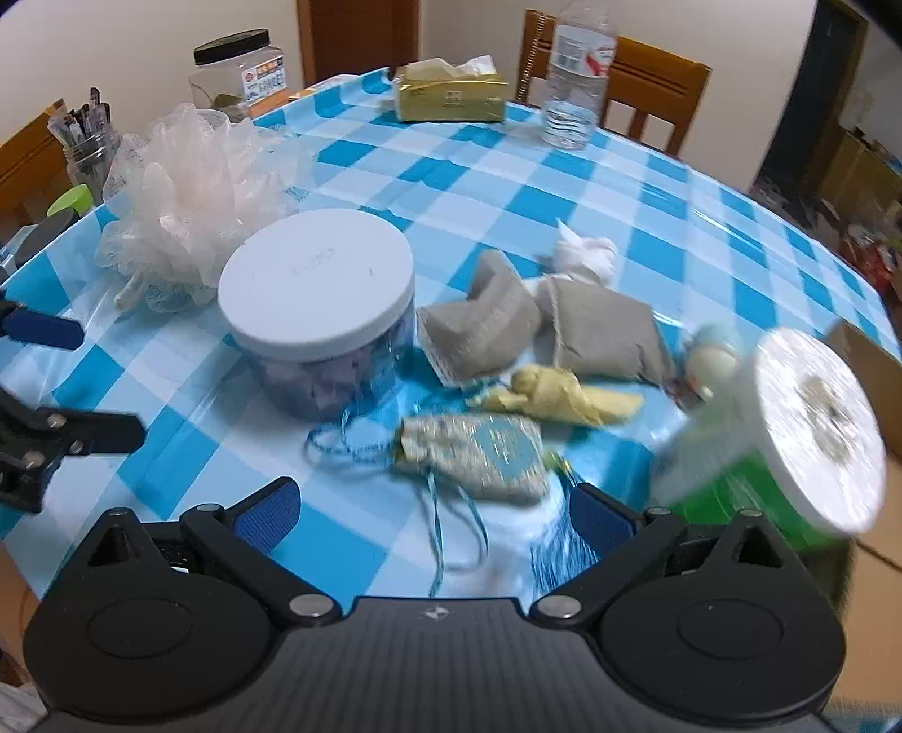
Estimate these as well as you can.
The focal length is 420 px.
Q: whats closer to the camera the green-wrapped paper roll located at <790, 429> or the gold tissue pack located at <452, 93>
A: the green-wrapped paper roll
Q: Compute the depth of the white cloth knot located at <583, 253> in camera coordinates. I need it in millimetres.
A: approximately 253 millimetres
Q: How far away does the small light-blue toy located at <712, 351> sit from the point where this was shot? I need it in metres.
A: approximately 0.209 metres
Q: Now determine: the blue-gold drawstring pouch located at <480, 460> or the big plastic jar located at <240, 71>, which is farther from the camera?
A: the big plastic jar
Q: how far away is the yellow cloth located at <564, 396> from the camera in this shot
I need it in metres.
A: approximately 0.199 metres
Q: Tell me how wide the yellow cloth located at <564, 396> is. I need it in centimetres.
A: approximately 2.7 centimetres
